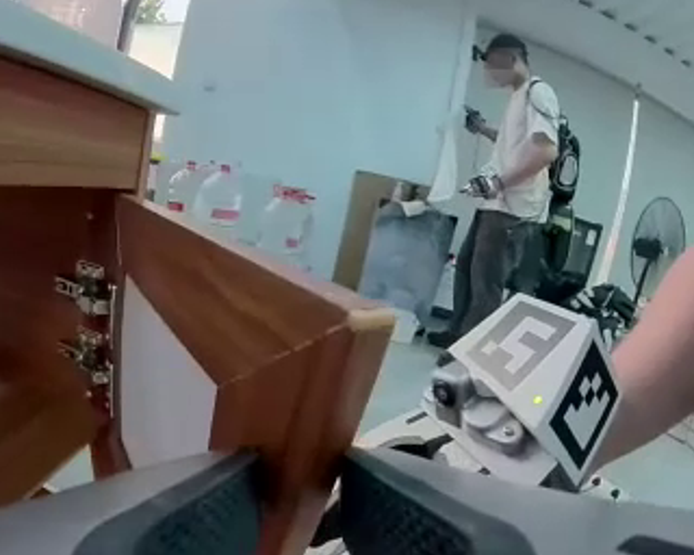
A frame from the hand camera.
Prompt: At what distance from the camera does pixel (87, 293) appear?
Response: ~25.1 cm

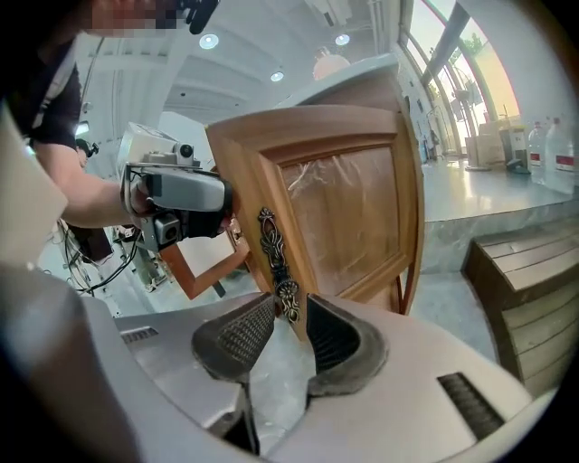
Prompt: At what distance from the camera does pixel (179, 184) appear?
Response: ~8.3 cm

